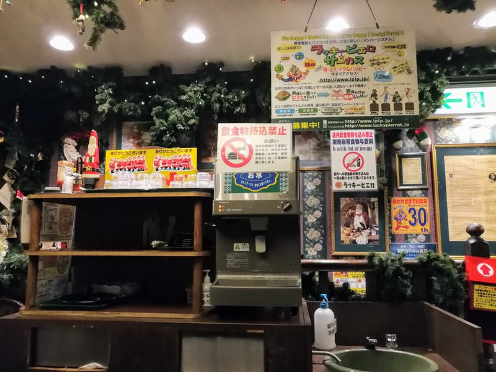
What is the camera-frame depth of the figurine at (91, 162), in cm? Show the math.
Opposite edges: (91, 129), (91, 188)
Actual size across the view ≈ 27.7 cm
Apparent size = 188 - 129 = 59 px
Focal length ≈ 390 px
Distance = focal length * actual size / apparent size = 390 * 27.7 / 59 = 183.1 cm
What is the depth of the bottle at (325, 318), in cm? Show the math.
Opposite edges: (325, 294), (325, 350)
Actual size across the view ≈ 26.9 cm
Apparent size = 350 - 294 = 56 px
Distance = focal length * actual size / apparent size = 390 * 26.9 / 56 = 187.3 cm
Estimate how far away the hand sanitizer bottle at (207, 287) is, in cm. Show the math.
Opposite edges: (207, 269), (208, 311)
Actual size across the view ≈ 18.2 cm
Apparent size = sqrt((208 - 207)^2 + (311 - 269)^2) = 42 px
Distance = focal length * actual size / apparent size = 390 * 18.2 / 42 = 169.0 cm
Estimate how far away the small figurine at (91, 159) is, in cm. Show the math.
Opposite edges: (91, 129), (91, 188)
Actual size across the view ≈ 27.7 cm
Apparent size = 188 - 129 = 59 px
Distance = focal length * actual size / apparent size = 390 * 27.7 / 59 = 183.1 cm
